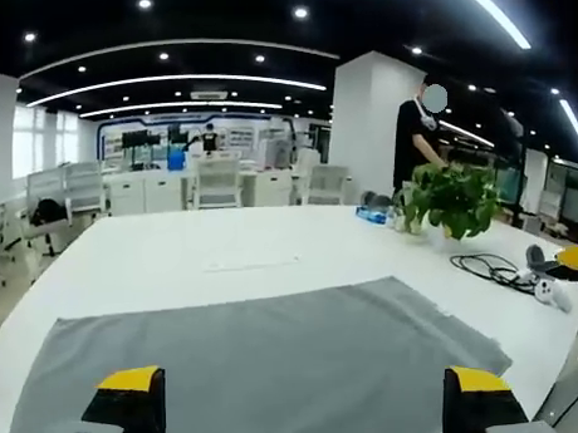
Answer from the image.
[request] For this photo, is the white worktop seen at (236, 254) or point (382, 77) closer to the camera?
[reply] the white worktop seen at (236, 254)
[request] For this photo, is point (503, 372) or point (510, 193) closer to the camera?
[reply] point (503, 372)
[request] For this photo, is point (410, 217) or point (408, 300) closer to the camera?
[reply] point (408, 300)
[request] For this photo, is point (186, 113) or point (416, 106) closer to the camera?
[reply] point (416, 106)
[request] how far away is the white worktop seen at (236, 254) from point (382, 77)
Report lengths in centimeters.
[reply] roughly 363.8 cm
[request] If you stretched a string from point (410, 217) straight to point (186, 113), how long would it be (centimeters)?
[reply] roughly 635.4 cm
